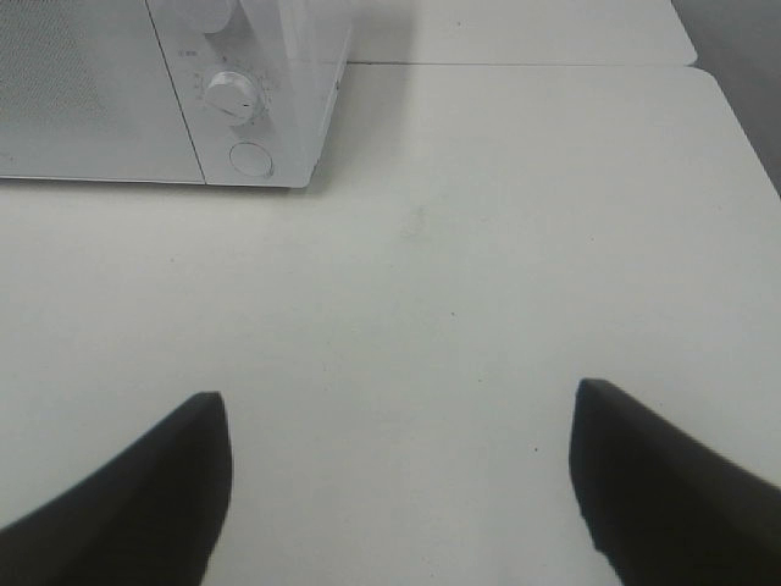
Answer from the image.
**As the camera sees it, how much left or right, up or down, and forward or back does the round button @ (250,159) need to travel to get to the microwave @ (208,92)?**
left by 17 mm, up by 38 mm and back by 60 mm

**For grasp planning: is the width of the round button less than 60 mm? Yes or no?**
yes

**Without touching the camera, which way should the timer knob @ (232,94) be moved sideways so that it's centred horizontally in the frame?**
right

